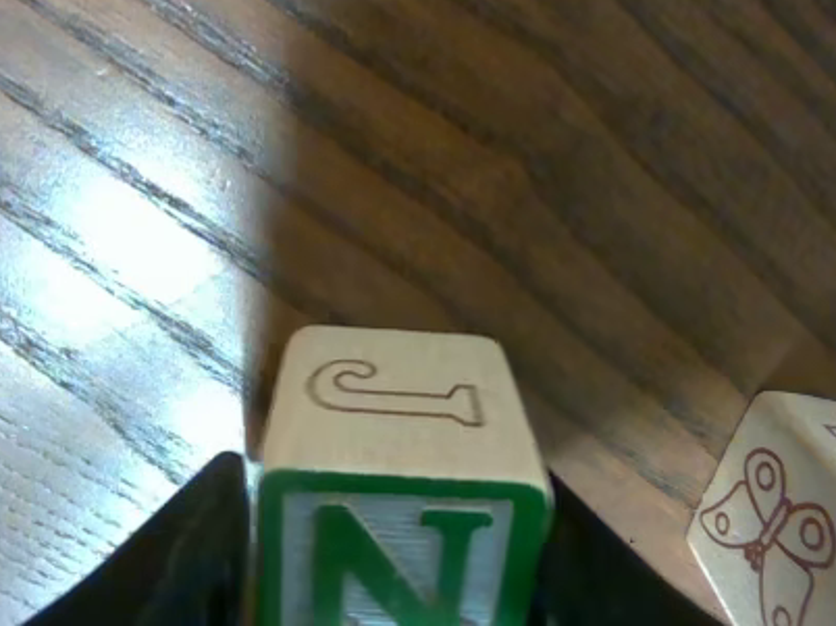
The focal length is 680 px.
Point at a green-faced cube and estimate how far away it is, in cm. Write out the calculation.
Pixel: (402, 493)
Edges: (265, 476), (545, 476)
Size in the image = 545 - 265 = 280 px
True size ≈ 2.8 cm
Distance = focal length × true size / size in the image = 680 × 2.8 / 280 = 6.8 cm
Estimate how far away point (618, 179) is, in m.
0.09
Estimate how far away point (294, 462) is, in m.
0.07
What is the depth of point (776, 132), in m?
0.08
